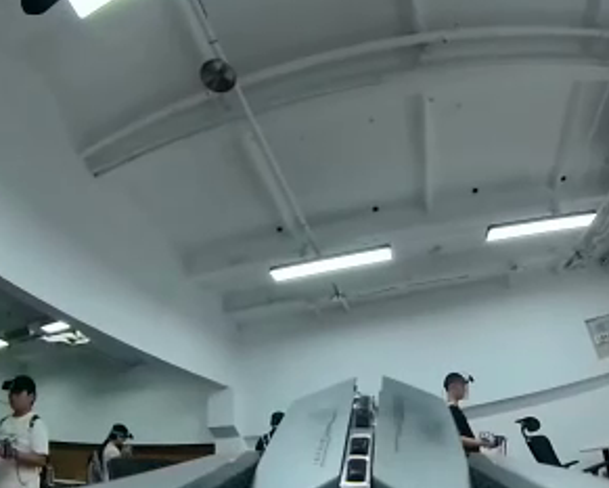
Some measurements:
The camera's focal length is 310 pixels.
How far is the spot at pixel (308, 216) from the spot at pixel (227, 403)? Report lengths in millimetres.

They're about 2724 millimetres apart.

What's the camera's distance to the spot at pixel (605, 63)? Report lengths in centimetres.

Depth: 173.9 centimetres.

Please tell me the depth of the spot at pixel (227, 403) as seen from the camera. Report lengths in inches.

Close to 156.3 inches.

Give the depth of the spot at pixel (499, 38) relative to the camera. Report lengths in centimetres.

Approximately 199.2 centimetres.

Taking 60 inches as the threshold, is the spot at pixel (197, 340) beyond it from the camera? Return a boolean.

True

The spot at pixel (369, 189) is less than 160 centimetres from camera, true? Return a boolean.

False

